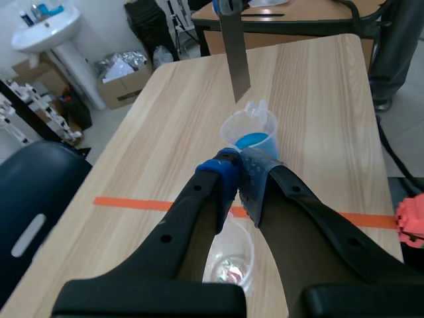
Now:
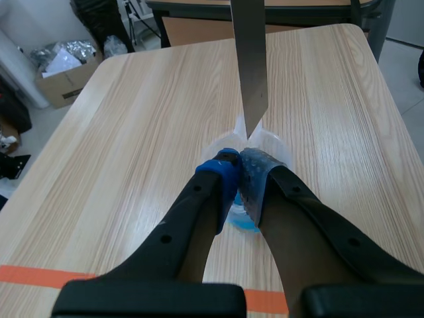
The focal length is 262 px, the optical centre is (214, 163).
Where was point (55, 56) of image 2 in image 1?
[113, 65]
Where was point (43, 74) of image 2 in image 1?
[103, 80]
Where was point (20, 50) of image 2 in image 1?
[86, 60]
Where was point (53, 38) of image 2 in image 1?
[112, 49]
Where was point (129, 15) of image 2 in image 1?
[175, 27]
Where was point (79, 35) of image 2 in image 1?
[133, 46]
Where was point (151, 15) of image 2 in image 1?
[193, 27]
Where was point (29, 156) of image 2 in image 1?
[90, 148]
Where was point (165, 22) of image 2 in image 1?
[206, 35]
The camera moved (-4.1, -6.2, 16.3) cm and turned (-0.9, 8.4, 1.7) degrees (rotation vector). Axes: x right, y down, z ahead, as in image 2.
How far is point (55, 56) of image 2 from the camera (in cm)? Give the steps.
Same point in image 1: (113, 65)
Lens distortion: small
Corrected for the turn = (113, 65) rotated by (0.9, -8.4, -1.7) degrees = (62, 57)
Disparity in x = 62 − 55 = 7 px, too small to triangulate
Depth ≈ 191.1 cm
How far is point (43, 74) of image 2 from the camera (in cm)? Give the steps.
Same point in image 1: (103, 80)
Lens distortion: small
Corrected for the turn = (103, 80) rotated by (0.9, -8.4, -1.7) degrees = (51, 73)
Disparity in x = 51 − 43 = 8 px, too small to triangulate
Depth ≈ 187.2 cm
